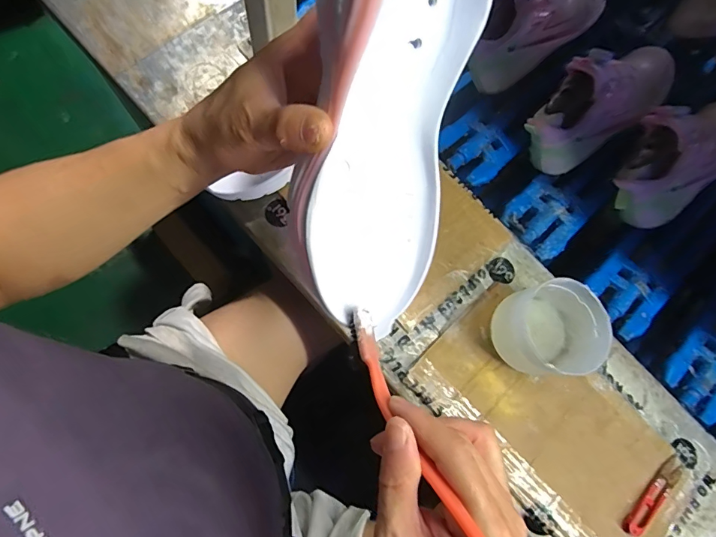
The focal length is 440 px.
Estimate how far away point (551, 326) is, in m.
0.414
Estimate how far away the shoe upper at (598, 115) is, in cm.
58.6
